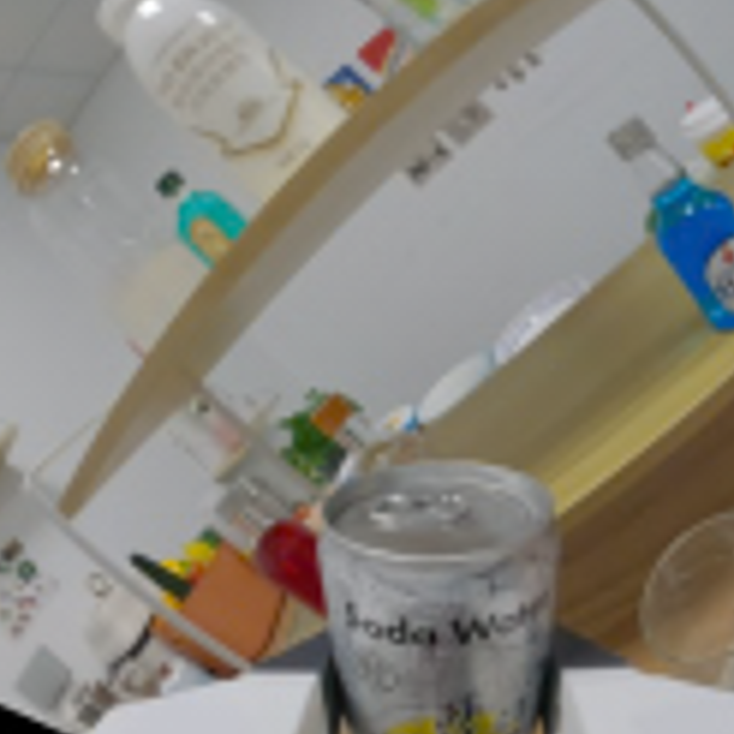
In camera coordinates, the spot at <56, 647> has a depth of 767 millimetres.
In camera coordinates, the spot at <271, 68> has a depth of 178 millimetres.
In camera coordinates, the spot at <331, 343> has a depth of 2165 millimetres.
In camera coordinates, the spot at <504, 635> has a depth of 82 millimetres.
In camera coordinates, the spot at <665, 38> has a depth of 1499 millimetres.
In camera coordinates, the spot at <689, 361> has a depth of 201 millimetres.
